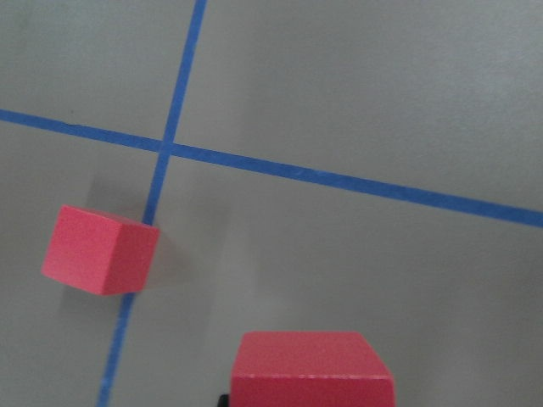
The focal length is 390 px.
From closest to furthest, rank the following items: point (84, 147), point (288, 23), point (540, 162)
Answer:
1. point (540, 162)
2. point (288, 23)
3. point (84, 147)

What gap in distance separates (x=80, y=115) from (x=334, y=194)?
0.702ft

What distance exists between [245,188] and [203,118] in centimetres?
6.4

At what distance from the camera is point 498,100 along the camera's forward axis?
0.260 metres

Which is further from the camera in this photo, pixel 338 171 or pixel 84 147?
pixel 84 147

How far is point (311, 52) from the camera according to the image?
285 millimetres

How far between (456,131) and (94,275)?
0.832 ft

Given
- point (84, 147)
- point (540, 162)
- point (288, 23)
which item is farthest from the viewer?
point (84, 147)

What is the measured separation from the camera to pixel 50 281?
31.1 cm

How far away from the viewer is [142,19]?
313 millimetres

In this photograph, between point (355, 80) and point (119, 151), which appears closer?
point (355, 80)

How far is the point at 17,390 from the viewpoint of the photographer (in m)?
0.309

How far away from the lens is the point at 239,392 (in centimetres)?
12.0

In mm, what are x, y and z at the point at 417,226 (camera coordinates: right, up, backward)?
(98, -17, -264)

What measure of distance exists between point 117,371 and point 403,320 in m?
0.212

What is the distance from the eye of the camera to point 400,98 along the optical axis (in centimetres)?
27.1

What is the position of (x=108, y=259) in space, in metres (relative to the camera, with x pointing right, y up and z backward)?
(-0.101, -0.036, -0.242)

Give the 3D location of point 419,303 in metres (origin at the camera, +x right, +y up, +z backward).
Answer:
(0.098, -0.068, -0.260)

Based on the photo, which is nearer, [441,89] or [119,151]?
[441,89]

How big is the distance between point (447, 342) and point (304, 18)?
24.7 centimetres

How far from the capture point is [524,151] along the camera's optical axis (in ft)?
0.835

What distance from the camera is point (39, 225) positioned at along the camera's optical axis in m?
0.316

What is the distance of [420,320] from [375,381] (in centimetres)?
15.6
